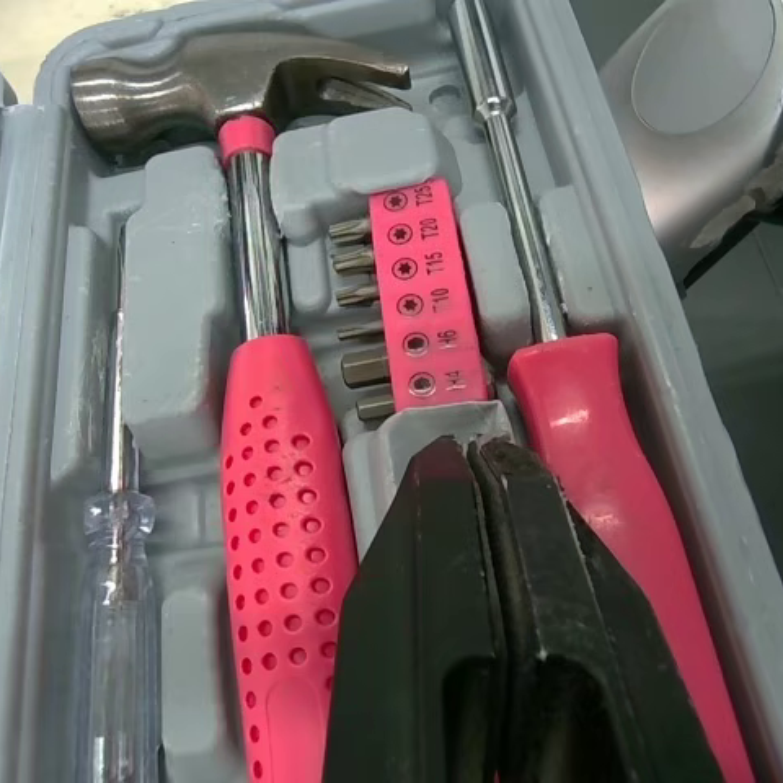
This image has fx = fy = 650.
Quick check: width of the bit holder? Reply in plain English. To fit around the bit holder, the fingers should spread 16 mm.
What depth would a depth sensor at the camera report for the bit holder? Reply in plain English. The camera is separated from the bit holder by 117 mm.
